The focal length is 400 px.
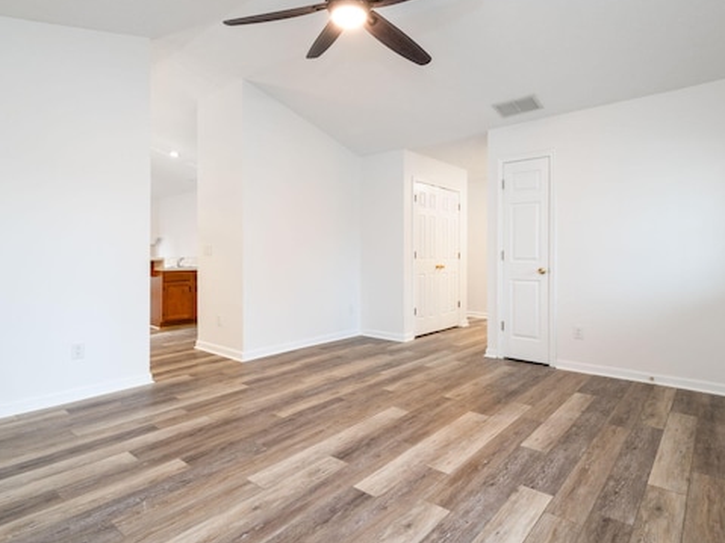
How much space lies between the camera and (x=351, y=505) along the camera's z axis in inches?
73.3

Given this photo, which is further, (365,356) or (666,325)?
(365,356)

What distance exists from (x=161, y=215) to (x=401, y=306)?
314 inches

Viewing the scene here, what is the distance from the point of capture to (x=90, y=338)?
3.36 meters

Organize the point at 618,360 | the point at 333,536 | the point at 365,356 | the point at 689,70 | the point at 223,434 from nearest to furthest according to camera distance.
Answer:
the point at 333,536 → the point at 223,434 → the point at 689,70 → the point at 618,360 → the point at 365,356

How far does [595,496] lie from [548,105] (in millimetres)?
3413

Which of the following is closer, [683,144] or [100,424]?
[100,424]

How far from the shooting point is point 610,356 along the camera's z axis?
3.81 metres

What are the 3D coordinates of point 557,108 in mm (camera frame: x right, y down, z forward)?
(1918, -1608, 3930)

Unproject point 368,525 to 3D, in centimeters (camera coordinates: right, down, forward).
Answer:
(3, 107, 173)

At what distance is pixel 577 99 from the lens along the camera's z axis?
12.3 feet

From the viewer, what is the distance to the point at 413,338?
18.1ft

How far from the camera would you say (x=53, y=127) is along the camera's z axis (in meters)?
3.12

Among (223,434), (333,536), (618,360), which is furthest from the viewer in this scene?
(618,360)

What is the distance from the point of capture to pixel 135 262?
3575 millimetres

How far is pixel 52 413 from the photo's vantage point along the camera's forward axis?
2990 millimetres

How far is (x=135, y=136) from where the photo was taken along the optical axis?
11.6 ft

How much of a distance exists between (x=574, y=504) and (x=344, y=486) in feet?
3.51

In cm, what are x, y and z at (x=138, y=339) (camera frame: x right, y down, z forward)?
(-201, 61, 364)

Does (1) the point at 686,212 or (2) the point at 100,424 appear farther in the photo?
(1) the point at 686,212

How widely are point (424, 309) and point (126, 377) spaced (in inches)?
146

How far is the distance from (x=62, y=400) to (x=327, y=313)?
9.68ft

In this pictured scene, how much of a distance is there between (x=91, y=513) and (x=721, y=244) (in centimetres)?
456
